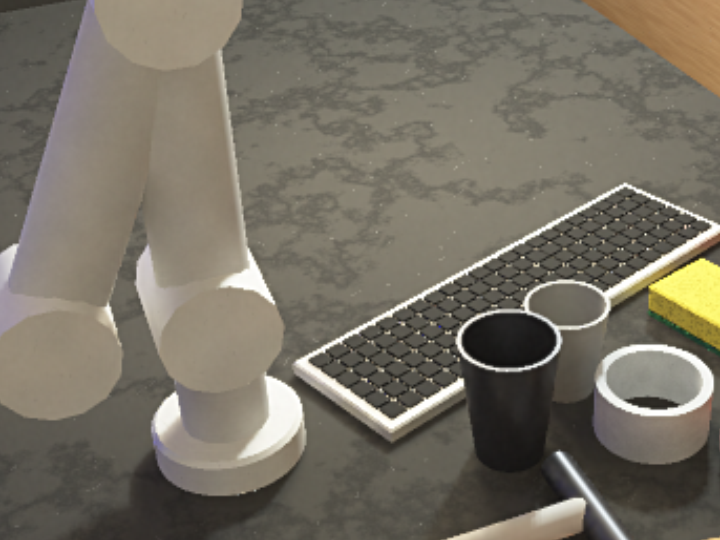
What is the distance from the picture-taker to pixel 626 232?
1.242 m

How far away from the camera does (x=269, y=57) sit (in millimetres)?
1692

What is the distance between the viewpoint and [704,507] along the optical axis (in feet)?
3.095

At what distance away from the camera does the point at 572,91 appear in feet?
5.085

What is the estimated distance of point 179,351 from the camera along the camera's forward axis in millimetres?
919

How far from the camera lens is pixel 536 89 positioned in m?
1.561

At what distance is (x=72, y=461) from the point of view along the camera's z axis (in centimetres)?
104.4
